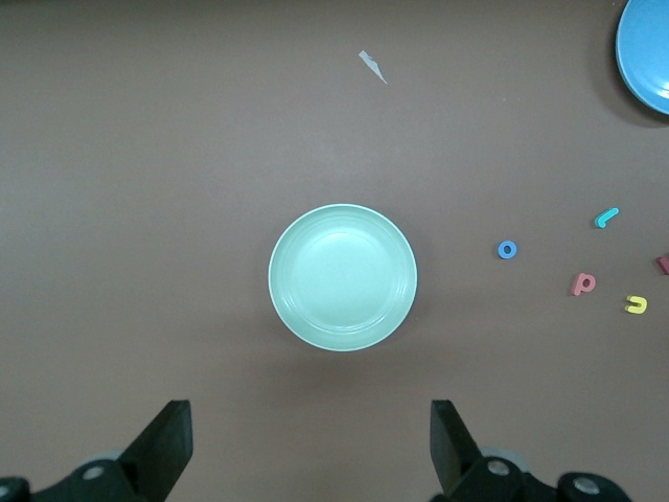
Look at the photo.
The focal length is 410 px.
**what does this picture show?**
a mint green plate on a plain brownish grey surface, with a few small colorful letter-shaped pieces to its right and part of a blue plate in the top right corner.

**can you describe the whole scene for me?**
it's a view looking down at a brownish grey surface with a pale green plate near the middle and a blue plate cut off at the top right corner. some small letter-like pieces in blue, teal, pink and yellow are scattered on the right, and there's a little whitish scrap near the top. two black gripper parts poke in from the bottom edge.

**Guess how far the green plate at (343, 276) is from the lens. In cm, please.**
56.0

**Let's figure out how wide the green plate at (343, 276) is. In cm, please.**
19.8

